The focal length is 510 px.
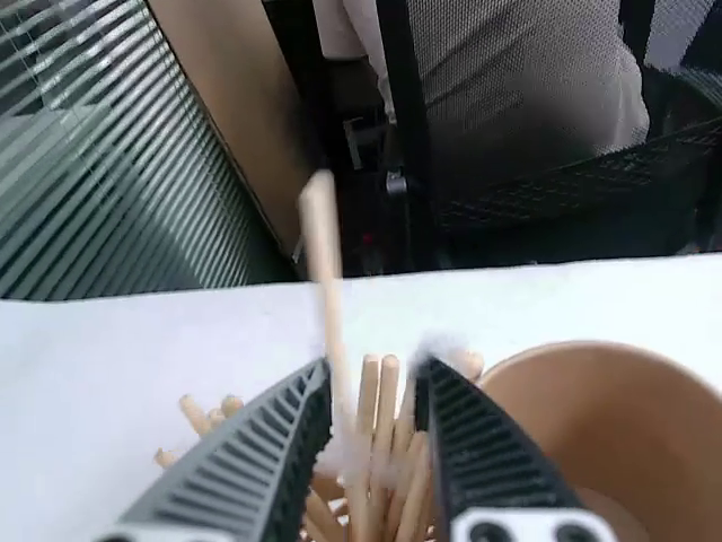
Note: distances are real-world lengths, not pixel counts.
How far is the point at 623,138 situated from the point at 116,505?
690 millimetres

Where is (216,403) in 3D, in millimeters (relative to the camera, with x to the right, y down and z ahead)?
(-94, 97, 361)

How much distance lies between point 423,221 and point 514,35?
231mm

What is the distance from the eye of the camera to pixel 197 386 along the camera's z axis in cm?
37.2

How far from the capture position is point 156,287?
0.834m

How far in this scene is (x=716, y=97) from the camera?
62.9cm

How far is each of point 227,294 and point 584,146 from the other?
1.587ft

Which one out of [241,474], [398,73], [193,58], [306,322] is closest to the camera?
[241,474]

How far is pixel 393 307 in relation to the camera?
392mm

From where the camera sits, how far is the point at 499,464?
0.089 m

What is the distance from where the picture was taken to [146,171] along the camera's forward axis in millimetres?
810

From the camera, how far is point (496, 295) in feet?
1.265

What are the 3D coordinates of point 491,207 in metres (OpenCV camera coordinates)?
(0.169, -0.068, 0.614)

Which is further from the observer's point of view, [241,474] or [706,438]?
[706,438]

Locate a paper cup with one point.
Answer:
[587,429]

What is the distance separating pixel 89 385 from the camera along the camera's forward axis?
38.9 centimetres

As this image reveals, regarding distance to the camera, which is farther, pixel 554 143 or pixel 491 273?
pixel 554 143

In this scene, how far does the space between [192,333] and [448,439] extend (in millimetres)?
339
